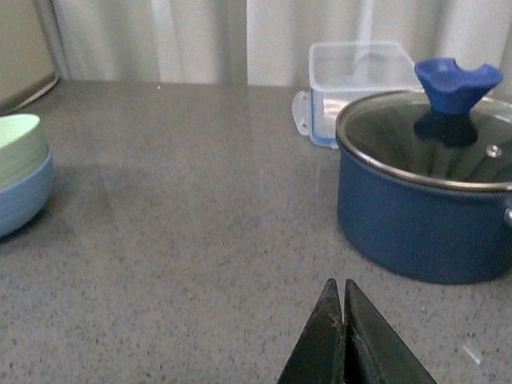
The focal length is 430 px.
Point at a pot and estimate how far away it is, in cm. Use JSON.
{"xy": [409, 195], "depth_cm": 27.4}
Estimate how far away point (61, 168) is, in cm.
46.5
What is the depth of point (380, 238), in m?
0.310
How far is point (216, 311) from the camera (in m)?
0.289
